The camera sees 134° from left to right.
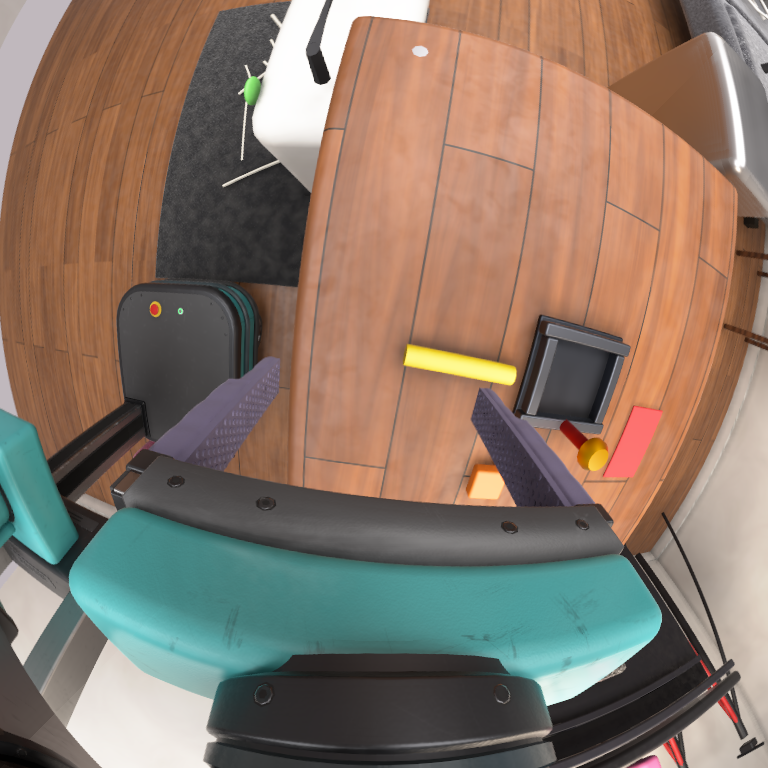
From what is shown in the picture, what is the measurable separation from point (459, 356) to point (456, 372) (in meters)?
0.017

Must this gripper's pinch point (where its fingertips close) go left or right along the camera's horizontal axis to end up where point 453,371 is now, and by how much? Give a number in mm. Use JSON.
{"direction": "right", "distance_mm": 74}

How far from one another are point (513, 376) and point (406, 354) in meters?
0.117

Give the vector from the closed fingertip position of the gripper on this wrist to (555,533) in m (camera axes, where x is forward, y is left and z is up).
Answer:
(-0.138, -0.047, -0.034)

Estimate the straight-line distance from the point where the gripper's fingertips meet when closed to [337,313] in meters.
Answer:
0.145

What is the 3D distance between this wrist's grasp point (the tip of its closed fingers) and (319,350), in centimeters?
15.0

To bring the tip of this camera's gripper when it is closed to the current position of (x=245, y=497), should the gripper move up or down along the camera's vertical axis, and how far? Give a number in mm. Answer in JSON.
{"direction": "down", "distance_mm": 22}

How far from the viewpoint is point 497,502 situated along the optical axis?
0.415 m

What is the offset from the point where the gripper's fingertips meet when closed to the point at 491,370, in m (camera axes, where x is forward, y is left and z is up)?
(0.117, -0.114, 0.018)

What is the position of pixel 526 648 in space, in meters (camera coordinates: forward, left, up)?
(0.040, -0.025, -0.046)

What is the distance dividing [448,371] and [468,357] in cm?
2.6

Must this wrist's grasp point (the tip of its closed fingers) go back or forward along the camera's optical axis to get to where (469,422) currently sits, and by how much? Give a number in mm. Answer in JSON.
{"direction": "forward", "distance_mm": 162}

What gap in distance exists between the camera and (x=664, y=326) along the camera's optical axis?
1.076ft

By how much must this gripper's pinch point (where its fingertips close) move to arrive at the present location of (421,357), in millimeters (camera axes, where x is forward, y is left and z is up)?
(111, -40, 30)

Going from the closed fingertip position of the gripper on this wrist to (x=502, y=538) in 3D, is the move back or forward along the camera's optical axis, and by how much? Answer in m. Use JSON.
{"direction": "back", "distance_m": 0.140}

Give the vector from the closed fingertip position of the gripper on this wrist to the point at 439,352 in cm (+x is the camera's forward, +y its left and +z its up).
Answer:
(11.6, -5.9, 3.6)

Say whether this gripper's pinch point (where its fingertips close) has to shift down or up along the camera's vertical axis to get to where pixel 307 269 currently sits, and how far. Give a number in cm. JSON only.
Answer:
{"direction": "up", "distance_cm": 11.9}

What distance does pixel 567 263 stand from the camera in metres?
0.305

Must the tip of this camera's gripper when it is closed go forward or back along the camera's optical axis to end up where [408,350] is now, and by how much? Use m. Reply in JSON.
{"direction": "forward", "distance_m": 0.111}

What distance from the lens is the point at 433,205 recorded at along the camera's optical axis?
0.287m
